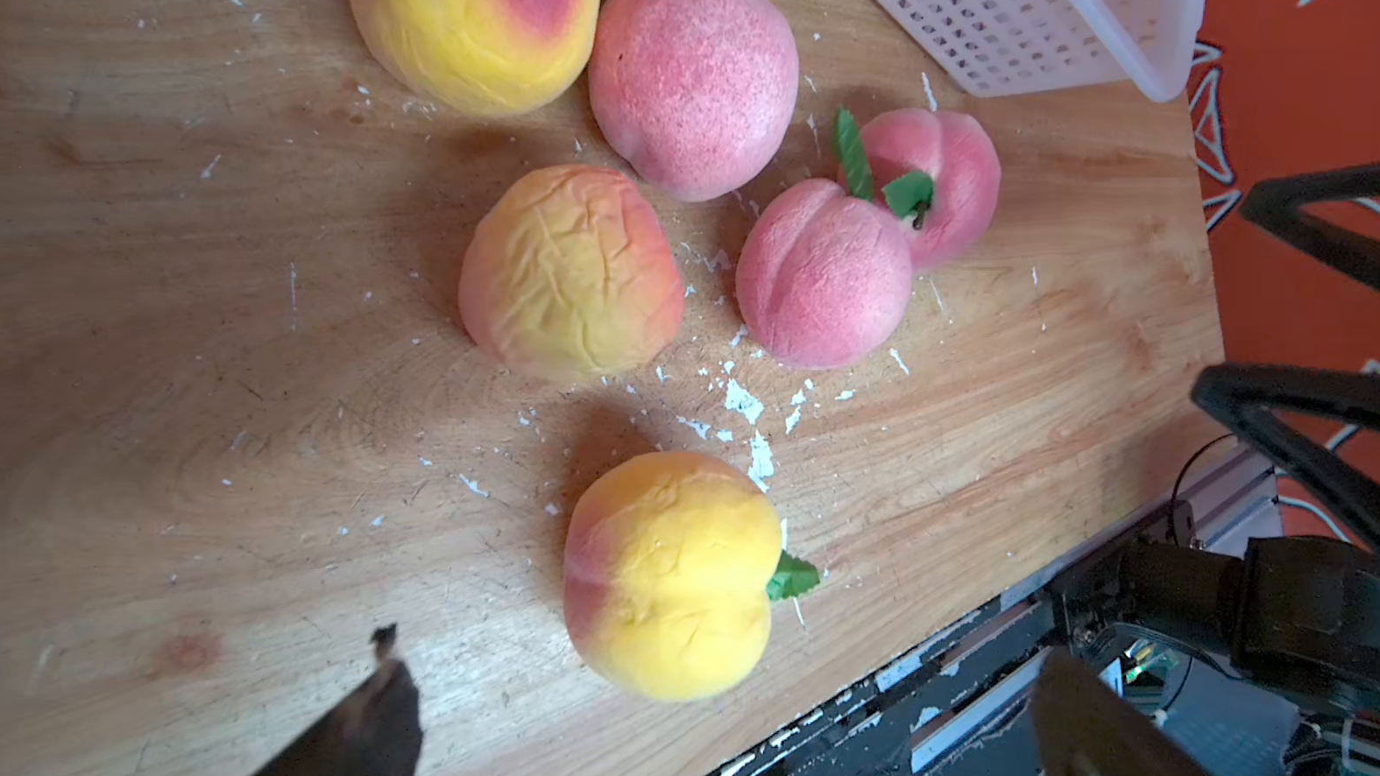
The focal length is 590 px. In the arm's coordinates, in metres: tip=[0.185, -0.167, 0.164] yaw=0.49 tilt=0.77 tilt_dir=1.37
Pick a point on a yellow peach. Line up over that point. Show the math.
Yellow peach: at (671, 575)
Where the gripper would land: (501, 536)
Gap right in the picture ~ 0.036 m
Gap up in the picture ~ -0.003 m
Picture right, in the arm's axes = (cos(yaw), sin(yaw)) = (cos(0.49), sin(0.49)) = (0.882, 0.471)
Picture up, in the arm's axes = (-sin(yaw), cos(yaw)) = (-0.471, 0.882)
Move = gap right * picture right + gap up * picture up = 0.036 * (0.882, 0.471) + (-0.003) * (-0.471, 0.882) = (0.033, 0.014) m
New position = tip + move = (0.185, -0.167) + (0.033, 0.014) = (0.218, -0.153) m
Length of the move = sqrt(0.033**2 + 0.014**2) = 0.036 m
Lined up before moving (within 0.02 m)? 0.036 >= 0.02, so no
